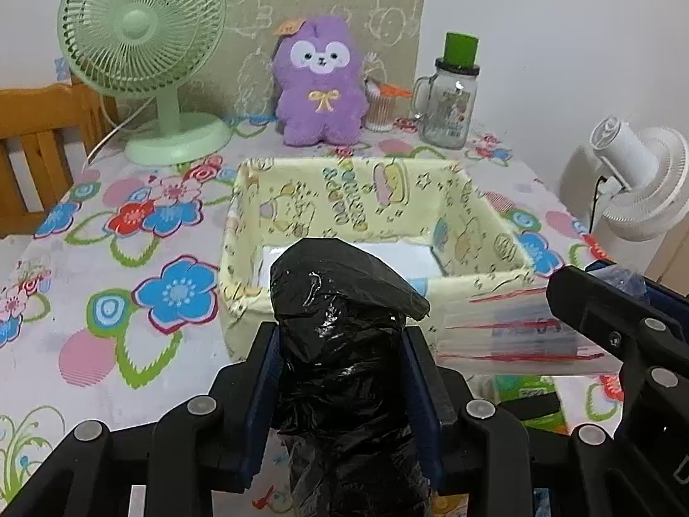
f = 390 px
For someone opposite the camera, to bring the purple plush toy closer to the green fan, should I say move it to your right or left? Return JSON.
=> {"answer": "right"}
Swiping on a touchscreen showing this image from the green cap at (460, 46) straight over to the green fan, would the swipe go right or left? Return JSON.
=> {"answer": "left"}
To centre the green cap at (460, 46) in a zoomed-in view, which direction should the image itself be dragged, left or right? Return JSON.
=> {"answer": "left"}
Of the statements the green cap at (460, 46) is nearer or the green fan is nearer, regarding closeness to the lens, which one holds? Return JSON.
=> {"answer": "the green fan is nearer"}
